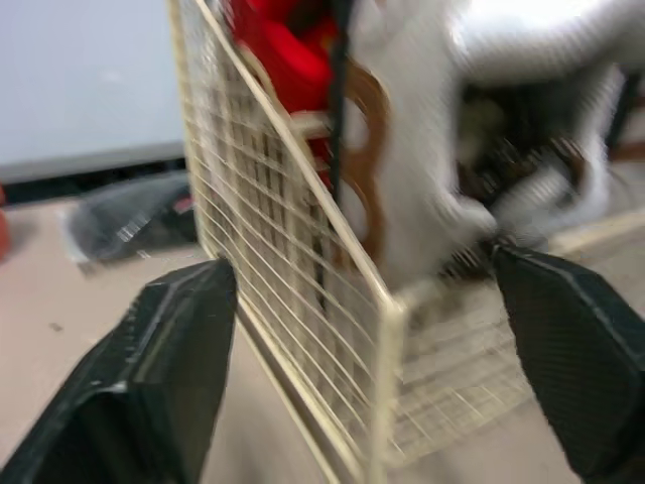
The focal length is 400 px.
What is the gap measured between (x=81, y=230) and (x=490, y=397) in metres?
0.37

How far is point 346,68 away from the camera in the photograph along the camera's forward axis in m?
0.12

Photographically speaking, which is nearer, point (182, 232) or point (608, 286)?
point (608, 286)

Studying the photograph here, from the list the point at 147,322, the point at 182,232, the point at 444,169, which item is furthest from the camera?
the point at 182,232

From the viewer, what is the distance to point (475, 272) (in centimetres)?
10.5

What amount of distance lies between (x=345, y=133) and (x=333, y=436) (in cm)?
14.6

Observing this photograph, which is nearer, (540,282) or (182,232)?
(540,282)

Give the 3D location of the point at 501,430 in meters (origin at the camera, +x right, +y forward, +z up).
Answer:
(0.090, 0.200, -0.097)

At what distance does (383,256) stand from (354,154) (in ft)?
0.11

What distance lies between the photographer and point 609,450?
63 millimetres

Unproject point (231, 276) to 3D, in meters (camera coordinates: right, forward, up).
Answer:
(-0.023, 0.097, -0.009)

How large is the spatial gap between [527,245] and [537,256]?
0.02m

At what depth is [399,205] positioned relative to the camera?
0.10m

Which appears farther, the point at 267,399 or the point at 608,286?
the point at 267,399

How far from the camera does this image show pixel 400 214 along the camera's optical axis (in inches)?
4.12

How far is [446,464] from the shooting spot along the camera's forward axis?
18.5cm

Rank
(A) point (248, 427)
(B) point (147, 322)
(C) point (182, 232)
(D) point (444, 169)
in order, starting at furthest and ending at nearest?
1. (C) point (182, 232)
2. (A) point (248, 427)
3. (D) point (444, 169)
4. (B) point (147, 322)

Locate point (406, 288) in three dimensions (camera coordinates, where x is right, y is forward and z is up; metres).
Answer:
(0.023, 0.113, -0.014)

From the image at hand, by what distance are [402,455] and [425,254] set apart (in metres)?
0.13

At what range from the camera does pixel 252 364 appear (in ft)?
0.79

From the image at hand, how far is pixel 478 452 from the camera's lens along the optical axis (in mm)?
189

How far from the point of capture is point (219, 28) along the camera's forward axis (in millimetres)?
186
